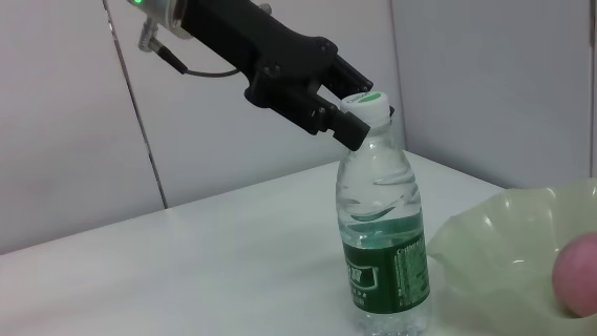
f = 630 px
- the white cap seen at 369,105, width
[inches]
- 0.8 in
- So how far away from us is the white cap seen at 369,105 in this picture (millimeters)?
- 408 mm
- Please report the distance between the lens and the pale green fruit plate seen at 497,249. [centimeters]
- 53.9 cm
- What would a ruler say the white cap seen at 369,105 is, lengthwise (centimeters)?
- 3.1 cm
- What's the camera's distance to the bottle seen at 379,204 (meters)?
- 0.429 m
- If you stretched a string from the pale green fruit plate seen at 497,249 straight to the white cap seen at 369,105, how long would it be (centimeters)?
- 19.6 cm
